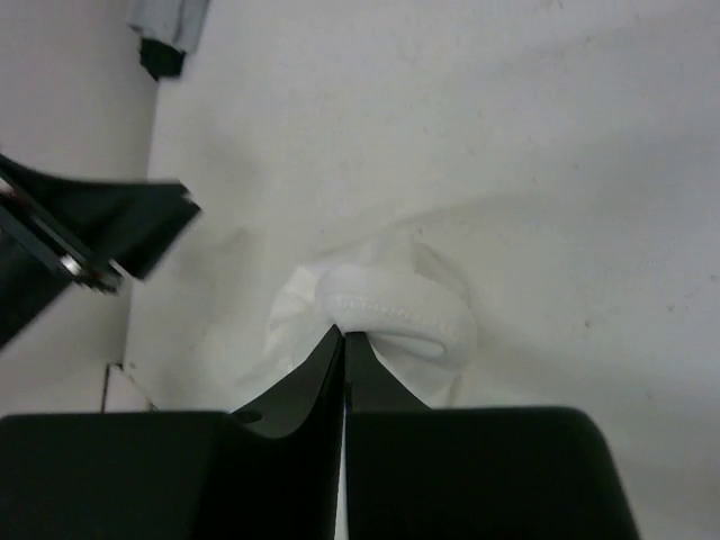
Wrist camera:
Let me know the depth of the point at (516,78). Looks like 21.7 centimeters.
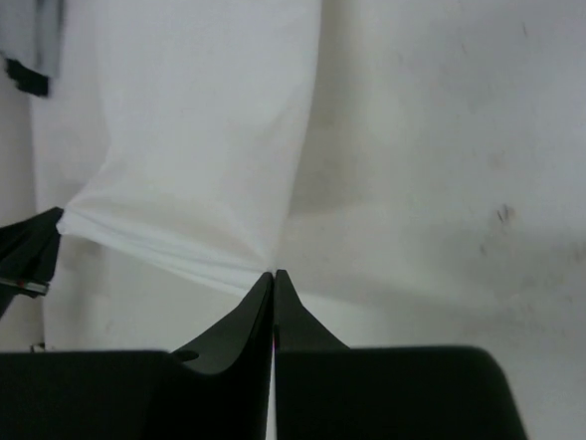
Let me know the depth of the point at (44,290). Looks like 41.8 centimeters.
